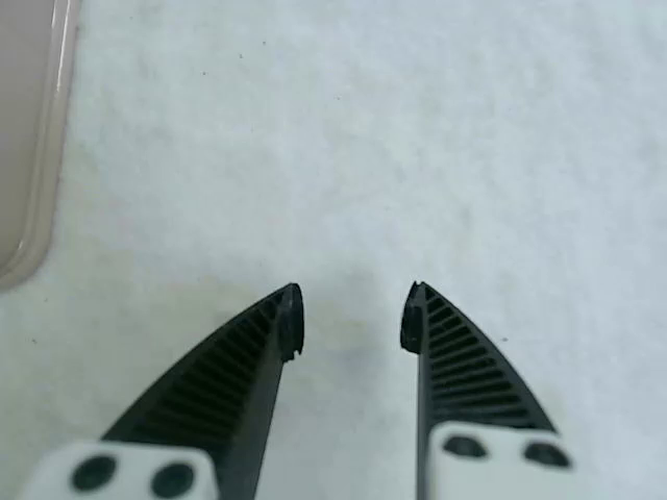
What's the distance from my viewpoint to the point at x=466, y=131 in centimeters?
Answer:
The camera is 20.9 centimeters from the point at x=466, y=131.
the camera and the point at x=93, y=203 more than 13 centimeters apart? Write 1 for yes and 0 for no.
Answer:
1
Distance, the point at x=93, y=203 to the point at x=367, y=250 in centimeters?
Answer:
11.3 centimeters or so.
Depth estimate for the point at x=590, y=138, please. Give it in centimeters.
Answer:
Roughly 21.3 centimeters.
